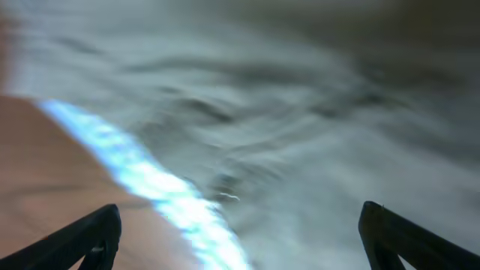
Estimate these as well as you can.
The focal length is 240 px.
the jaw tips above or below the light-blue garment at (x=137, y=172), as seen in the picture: below
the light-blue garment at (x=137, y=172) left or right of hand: left
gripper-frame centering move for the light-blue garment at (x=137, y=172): left: 0.091 m and down: 0.052 m
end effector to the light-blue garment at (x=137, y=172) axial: 0.113 m
